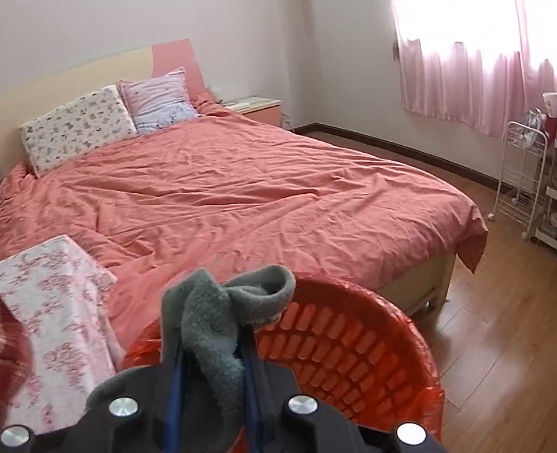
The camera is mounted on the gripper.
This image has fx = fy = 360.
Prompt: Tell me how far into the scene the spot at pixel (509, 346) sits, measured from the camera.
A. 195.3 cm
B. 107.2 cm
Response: B

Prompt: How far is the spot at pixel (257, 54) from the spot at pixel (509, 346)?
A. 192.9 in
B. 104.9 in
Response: B

